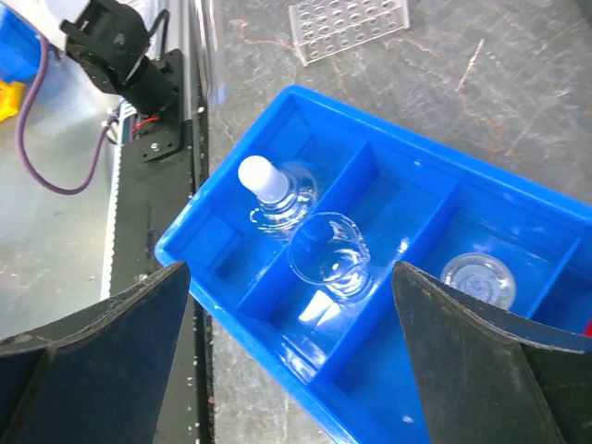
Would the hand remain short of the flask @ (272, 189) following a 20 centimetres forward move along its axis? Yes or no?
no

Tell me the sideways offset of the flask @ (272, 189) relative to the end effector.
Approximately 1.5 centimetres to the left.

